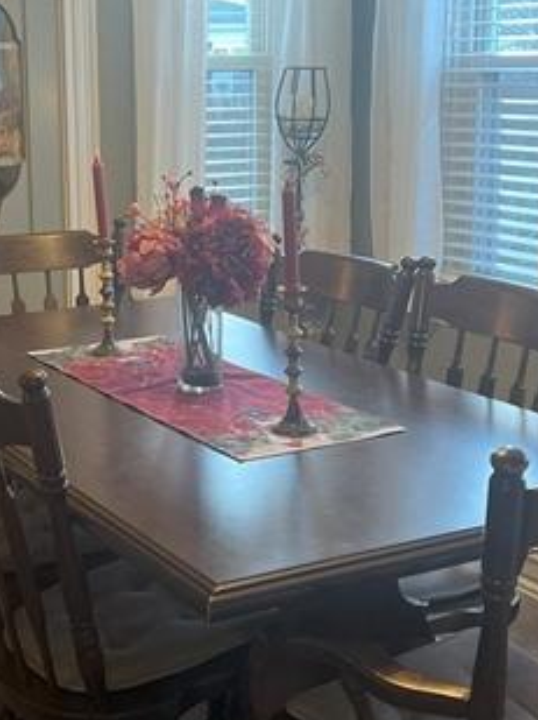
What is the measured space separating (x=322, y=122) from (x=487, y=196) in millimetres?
686

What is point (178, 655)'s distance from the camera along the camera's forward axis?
2179mm

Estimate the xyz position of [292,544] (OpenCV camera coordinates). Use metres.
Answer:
(0.03, 0.26, 1.82)

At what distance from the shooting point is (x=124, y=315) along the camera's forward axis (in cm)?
340

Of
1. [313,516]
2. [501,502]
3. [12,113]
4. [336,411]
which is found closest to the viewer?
[501,502]

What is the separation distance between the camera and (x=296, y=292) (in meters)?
2.20

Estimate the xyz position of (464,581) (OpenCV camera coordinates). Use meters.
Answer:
(0.38, 0.43, 2.57)

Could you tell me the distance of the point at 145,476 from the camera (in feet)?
6.90

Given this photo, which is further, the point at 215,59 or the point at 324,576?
the point at 215,59

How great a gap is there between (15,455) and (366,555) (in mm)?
697

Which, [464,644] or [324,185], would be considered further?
[324,185]

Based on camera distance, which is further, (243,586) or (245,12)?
(245,12)

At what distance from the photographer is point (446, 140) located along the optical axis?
4.44 meters

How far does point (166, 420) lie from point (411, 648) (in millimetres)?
653

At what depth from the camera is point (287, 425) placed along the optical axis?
91.7 inches

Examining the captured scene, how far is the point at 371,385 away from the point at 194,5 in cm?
220

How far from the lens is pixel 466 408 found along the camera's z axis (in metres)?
2.50

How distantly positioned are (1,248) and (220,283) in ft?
4.35

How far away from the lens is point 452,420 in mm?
2419

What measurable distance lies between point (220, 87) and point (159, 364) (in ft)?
6.84

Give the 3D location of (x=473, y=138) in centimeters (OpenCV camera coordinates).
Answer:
(68, -74, 436)

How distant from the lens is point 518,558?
153 centimetres

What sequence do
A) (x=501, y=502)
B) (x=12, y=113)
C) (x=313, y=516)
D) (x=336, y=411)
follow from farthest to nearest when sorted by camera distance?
(x=12, y=113) → (x=336, y=411) → (x=313, y=516) → (x=501, y=502)
